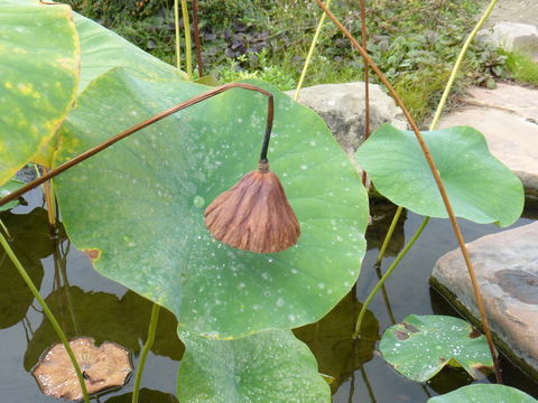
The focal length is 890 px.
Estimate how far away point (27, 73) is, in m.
0.92
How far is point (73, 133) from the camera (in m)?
0.99
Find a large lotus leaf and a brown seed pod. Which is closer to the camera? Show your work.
Large lotus leaf: pixel (183, 184), depth ≈ 103.8 cm
Brown seed pod: pixel (254, 214), depth ≈ 90.0 cm
Depths: 90.0 < 103.8
Closer to the camera: brown seed pod
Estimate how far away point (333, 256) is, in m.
1.00
